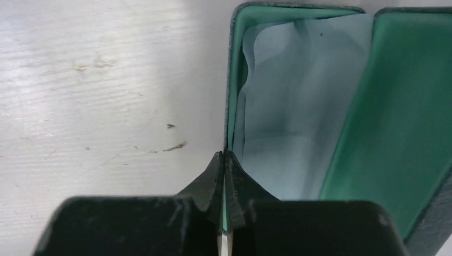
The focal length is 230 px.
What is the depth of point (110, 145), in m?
0.16
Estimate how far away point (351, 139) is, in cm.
14.7
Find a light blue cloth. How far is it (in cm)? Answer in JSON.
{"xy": [306, 54], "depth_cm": 12.9}
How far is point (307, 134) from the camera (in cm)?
15.2
